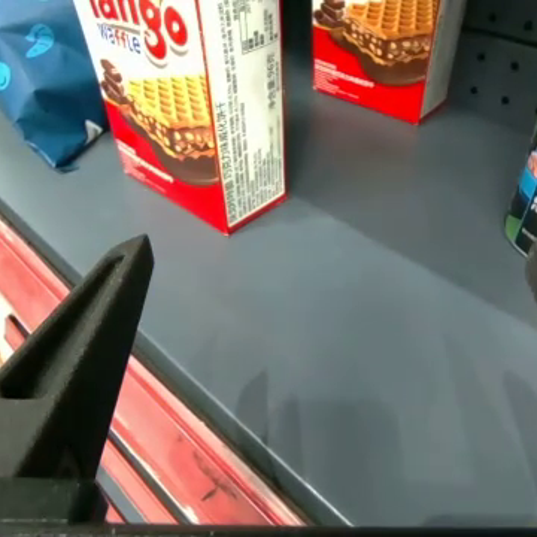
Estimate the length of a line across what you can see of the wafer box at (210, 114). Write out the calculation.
True size ≈ 10.7 cm
Edges: (109, 117), (282, 113)
Apparent size = √((282 − 109)² + (117 − 113)²) = 173 px
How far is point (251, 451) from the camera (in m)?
0.20
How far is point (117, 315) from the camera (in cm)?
9.9
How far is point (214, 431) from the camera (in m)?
0.22
